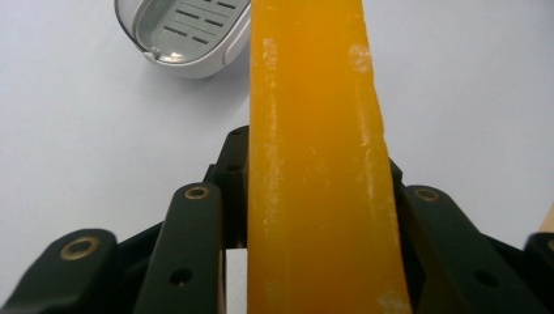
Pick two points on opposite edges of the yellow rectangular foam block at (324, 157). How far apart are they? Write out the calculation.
Physical span ≈ 3.6 cm
Edge pixels: (250, 157), (387, 157)
Span in the image = 387 − 250 = 137 px
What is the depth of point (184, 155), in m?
0.229
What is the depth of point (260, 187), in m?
0.072
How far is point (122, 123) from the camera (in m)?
0.235
